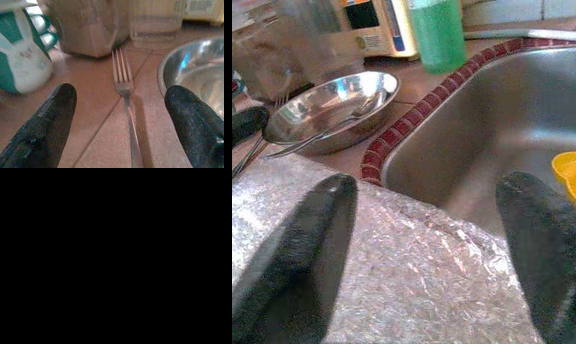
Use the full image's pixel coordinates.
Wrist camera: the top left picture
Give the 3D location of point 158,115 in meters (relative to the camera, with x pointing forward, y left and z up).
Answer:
(0.140, -0.045, -0.032)

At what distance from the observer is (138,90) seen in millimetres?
172

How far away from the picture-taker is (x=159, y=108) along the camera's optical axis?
0.15 meters

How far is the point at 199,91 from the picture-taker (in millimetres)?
150

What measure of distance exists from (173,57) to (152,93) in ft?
0.17

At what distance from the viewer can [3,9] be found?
0.445ft

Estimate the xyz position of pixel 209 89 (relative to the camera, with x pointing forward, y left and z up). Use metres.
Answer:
(0.149, -0.102, -0.006)

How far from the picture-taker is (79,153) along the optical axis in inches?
5.05

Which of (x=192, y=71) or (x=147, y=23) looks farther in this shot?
(x=147, y=23)

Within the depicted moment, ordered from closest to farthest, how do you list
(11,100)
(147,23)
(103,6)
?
(103,6), (11,100), (147,23)

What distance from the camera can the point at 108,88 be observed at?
0.606ft

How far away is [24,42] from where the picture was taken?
0.521ft

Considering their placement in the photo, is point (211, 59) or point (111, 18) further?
point (111, 18)

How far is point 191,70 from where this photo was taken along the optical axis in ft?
0.55

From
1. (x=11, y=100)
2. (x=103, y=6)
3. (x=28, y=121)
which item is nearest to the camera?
(x=28, y=121)

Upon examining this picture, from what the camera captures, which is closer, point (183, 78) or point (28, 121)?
point (28, 121)

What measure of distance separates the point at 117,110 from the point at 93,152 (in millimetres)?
49

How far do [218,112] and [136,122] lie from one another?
7.7 centimetres

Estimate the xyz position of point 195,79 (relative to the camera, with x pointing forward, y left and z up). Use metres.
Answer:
(0.160, -0.094, 0.004)

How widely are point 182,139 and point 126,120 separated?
0.07 meters

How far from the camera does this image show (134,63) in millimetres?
214

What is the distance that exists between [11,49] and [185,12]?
0.25 m

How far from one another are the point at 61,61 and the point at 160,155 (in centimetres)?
21.3
